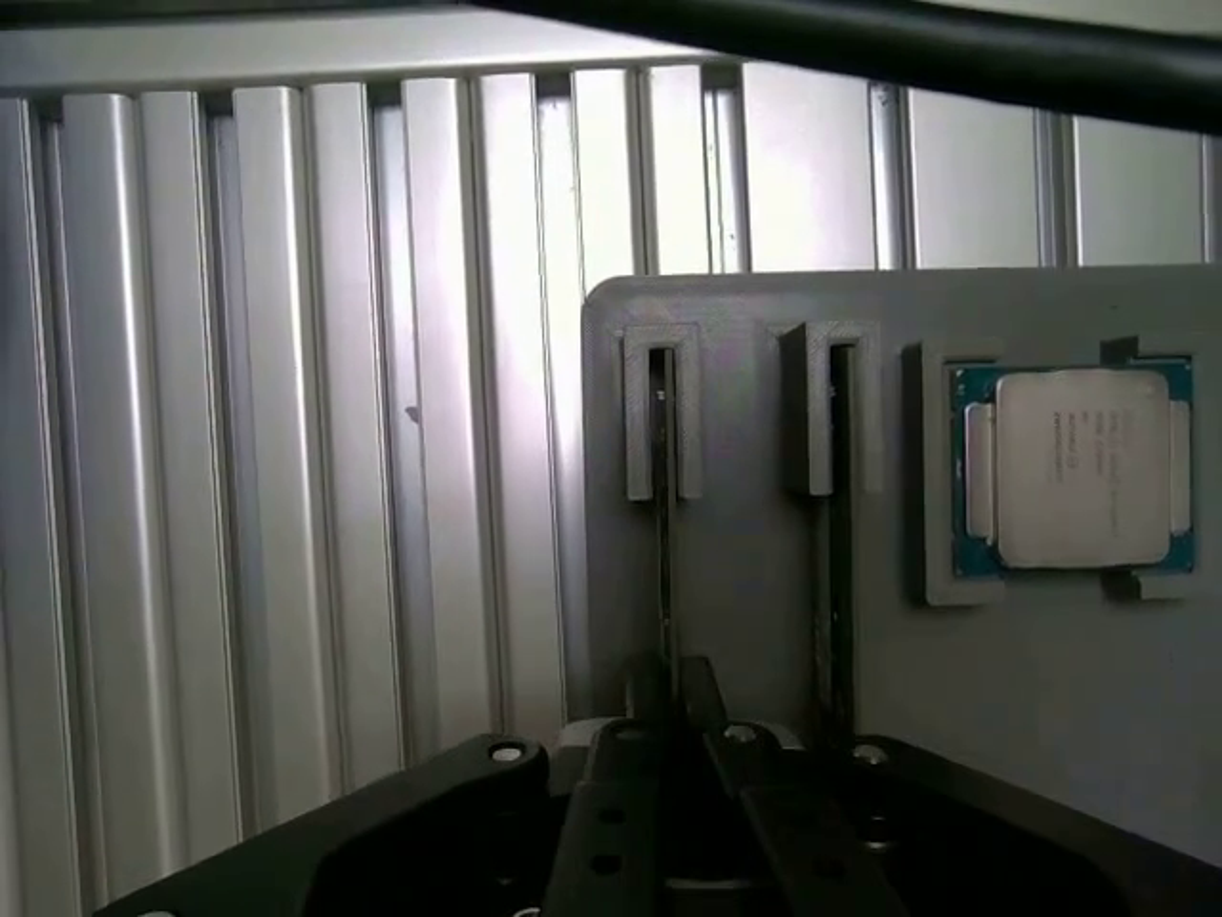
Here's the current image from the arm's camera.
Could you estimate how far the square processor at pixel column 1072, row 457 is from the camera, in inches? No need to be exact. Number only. 6
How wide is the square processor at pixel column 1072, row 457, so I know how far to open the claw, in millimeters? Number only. 51
